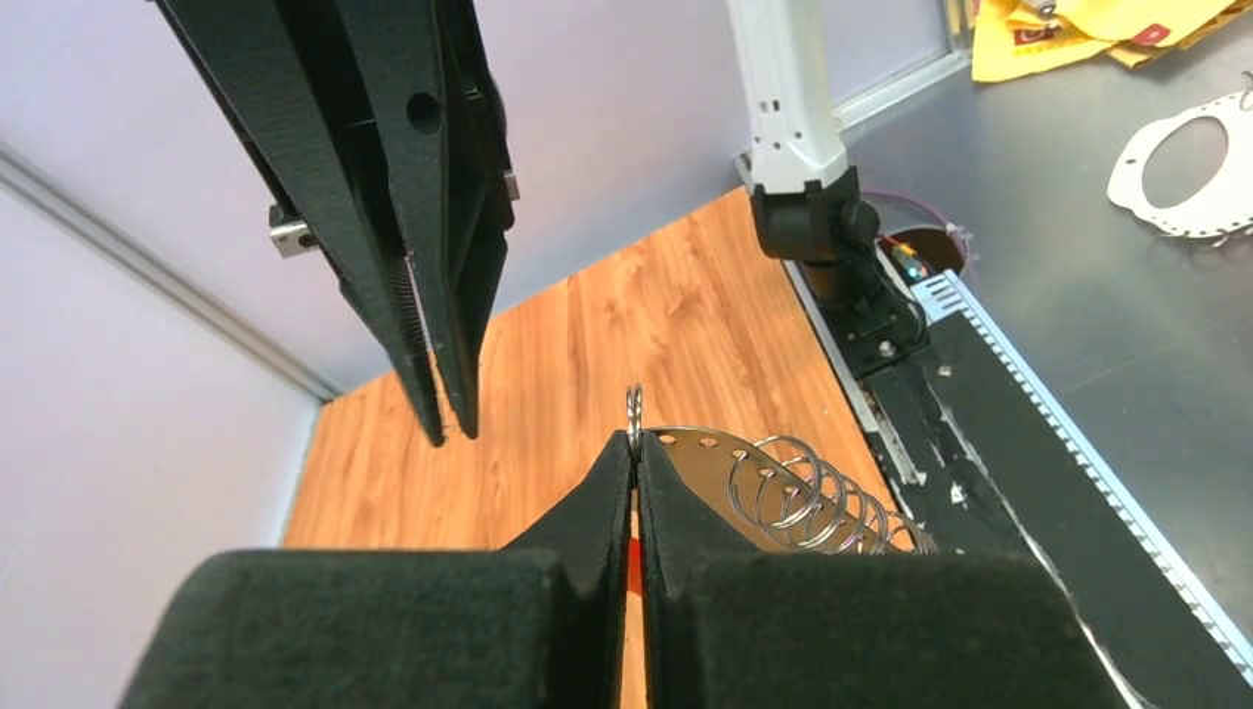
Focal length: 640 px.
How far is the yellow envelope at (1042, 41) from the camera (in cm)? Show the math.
Physical size ~ 13.6 cm
Edges: (974, 41), (1111, 41)
Size in pixels = 1111 - 974 = 137 px
Depth = focal length * physical size / size in pixels = 640 * 13.6 / 137 = 63.5 cm
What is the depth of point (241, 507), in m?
0.81
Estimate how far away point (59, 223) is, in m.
0.76
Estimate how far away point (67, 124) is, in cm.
70.7
